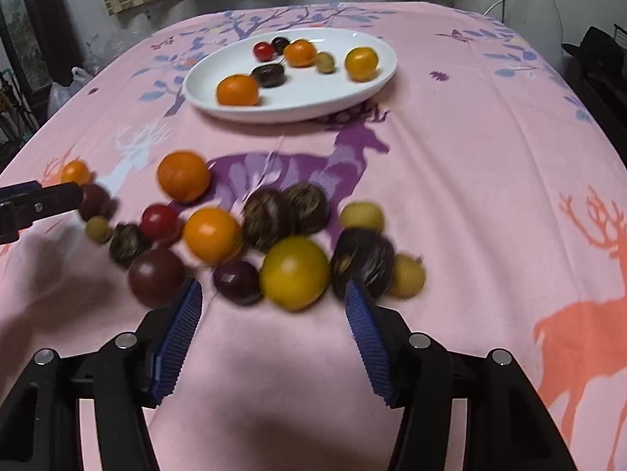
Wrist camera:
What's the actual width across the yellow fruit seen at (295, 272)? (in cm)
roughly 3.6 centimetres
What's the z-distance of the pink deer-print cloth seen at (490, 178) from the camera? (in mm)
roughly 192 millimetres
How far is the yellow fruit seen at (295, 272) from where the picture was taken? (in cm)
roughly 14.6 centimetres
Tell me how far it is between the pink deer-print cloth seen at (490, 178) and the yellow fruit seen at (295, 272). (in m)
roughly 0.178 metres
